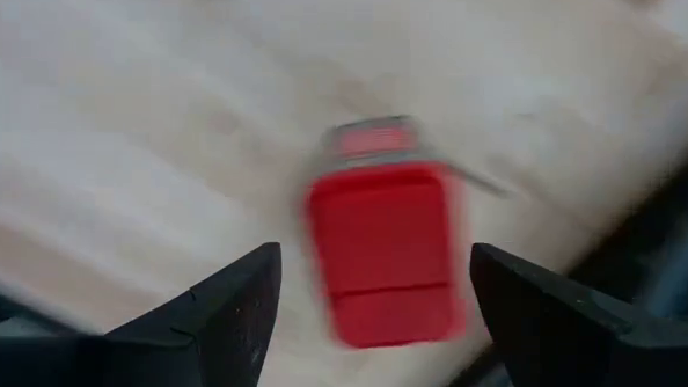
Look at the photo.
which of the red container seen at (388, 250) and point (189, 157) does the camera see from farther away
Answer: point (189, 157)
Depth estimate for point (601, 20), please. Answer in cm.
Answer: 16.2
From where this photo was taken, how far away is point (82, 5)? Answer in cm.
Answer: 17.1
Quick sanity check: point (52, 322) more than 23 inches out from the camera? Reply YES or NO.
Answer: NO
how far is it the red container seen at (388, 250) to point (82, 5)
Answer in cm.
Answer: 17.8
